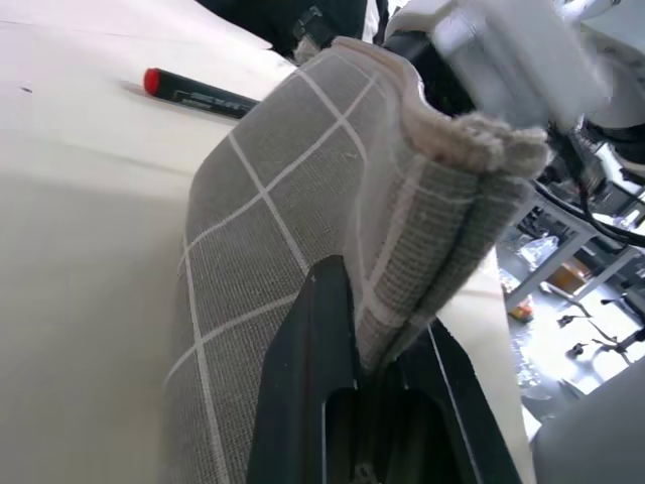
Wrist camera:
Between the surface at [230, 345] and the surface at [380, 406], the one lying at greater depth is the surface at [230, 345].
Between the surface at [182, 85] and the surface at [402, 357], the one lying at greater depth is the surface at [182, 85].
Between the surface at [266, 331] and the surface at [242, 167], the one lying at greater depth is the surface at [242, 167].
As far as I can tell, the surface at [246, 286] is 10.8 cm from the camera.
The direct distance between the surface at [380, 406] and the surface at [402, 357] works out to 0.9 cm.
